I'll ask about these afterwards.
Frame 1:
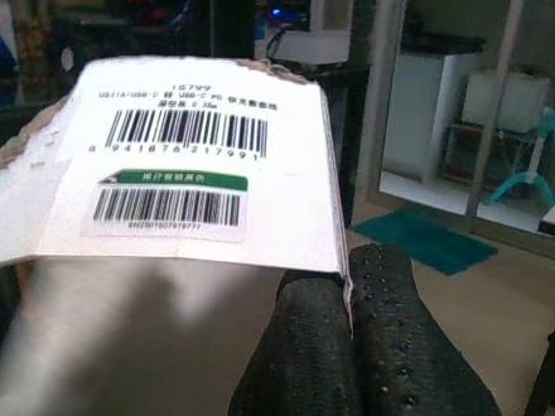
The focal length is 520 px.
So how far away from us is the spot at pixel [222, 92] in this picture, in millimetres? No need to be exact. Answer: 119
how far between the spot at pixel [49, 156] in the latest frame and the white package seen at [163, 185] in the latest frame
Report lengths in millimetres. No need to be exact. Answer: 30
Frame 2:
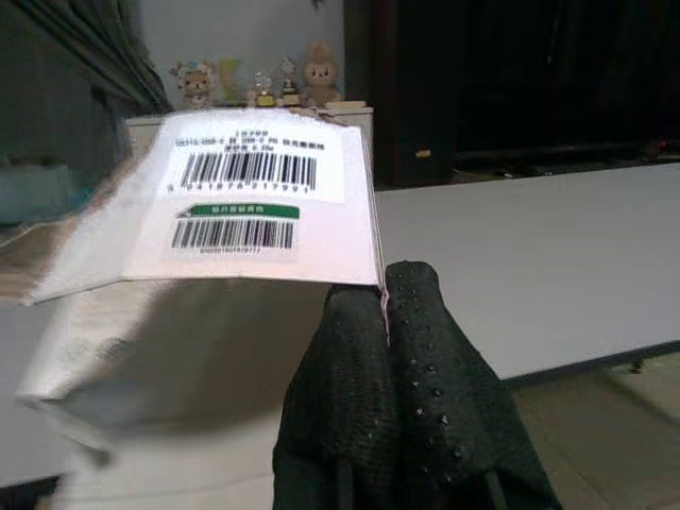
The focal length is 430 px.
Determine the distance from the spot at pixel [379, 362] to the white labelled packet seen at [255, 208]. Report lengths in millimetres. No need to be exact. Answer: 49
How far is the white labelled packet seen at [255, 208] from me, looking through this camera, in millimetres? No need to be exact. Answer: 97
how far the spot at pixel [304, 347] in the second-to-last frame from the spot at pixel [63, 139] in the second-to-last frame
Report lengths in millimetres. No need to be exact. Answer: 75
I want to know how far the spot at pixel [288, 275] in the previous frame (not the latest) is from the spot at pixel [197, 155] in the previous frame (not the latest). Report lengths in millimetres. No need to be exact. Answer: 33
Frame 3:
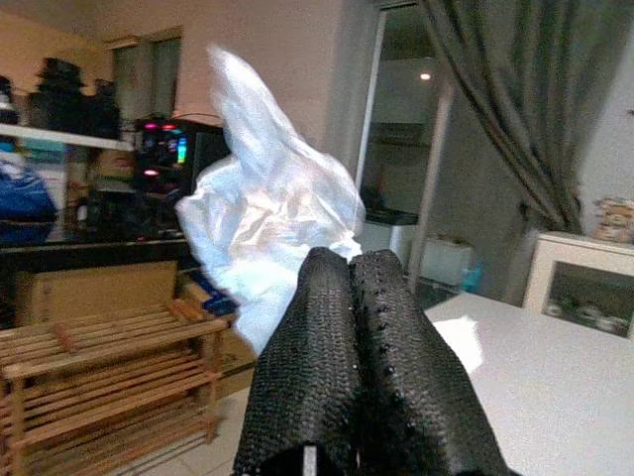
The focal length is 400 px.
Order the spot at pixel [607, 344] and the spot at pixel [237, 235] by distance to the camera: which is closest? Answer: spot at pixel [237, 235]
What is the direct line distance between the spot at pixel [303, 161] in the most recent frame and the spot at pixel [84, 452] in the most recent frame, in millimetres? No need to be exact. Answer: 1318
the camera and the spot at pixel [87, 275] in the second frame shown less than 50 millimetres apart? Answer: no
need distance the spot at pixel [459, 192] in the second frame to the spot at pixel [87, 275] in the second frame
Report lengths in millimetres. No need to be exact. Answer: 863
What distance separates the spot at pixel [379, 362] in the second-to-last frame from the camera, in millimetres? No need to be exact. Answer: 64
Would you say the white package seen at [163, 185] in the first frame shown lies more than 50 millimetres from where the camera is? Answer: yes
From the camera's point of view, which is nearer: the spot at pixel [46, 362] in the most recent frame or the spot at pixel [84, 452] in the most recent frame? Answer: spot at pixel [46, 362] in the most recent frame
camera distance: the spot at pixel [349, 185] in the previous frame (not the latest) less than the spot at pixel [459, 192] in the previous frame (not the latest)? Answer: yes
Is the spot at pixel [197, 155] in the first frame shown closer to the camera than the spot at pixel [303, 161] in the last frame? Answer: yes
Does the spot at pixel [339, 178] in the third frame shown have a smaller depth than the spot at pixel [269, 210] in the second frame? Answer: no
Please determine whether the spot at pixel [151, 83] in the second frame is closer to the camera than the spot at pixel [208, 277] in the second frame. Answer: no
